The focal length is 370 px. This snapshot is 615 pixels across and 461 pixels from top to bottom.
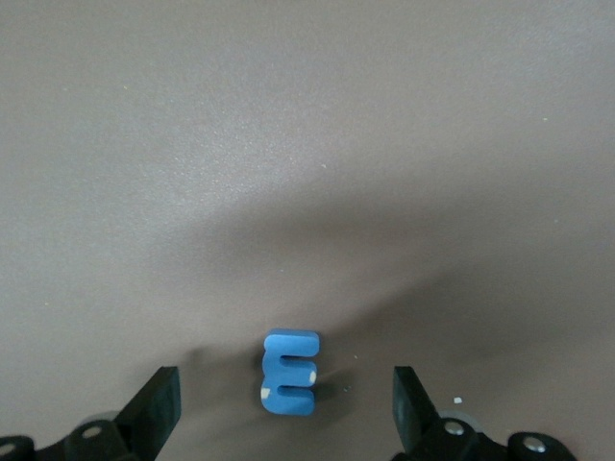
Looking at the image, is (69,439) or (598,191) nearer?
(69,439)

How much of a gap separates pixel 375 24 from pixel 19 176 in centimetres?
16.5

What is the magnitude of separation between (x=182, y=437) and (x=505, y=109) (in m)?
0.21

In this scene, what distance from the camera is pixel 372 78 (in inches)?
6.21

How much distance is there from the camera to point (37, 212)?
16.0 cm

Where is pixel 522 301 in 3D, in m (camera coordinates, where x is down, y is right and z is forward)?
(0.030, 0.097, 0.169)

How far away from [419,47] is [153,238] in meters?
0.14

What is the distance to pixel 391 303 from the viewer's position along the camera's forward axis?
168mm

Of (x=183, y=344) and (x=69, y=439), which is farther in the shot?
(x=183, y=344)

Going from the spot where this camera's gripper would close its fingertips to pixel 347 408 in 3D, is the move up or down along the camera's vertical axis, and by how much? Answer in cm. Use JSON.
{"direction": "down", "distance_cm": 1.9}

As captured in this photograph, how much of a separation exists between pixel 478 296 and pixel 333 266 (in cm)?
6.7

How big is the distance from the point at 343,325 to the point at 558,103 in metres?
0.14

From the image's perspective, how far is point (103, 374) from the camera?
0.17 m

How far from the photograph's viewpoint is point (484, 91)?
0.16 m

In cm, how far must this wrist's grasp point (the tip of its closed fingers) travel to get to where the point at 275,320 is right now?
2.5

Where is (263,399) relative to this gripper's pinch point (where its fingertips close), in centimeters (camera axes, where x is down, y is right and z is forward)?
(1.1, -1.0, 0.0)

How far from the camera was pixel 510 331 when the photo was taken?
0.17 metres

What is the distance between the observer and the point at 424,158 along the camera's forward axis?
0.16m

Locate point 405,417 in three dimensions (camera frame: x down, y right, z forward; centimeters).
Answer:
(6.4, 3.3, 12.9)

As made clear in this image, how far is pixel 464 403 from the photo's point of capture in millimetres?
174

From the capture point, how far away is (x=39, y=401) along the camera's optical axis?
169mm

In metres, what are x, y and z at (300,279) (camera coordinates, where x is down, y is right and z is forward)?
(0.020, -0.005, 0.166)

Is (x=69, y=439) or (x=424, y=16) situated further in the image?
(x=424, y=16)

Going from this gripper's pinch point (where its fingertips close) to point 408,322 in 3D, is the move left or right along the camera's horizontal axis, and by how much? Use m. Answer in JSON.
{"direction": "right", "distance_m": 0.055}

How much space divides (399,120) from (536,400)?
0.15 meters
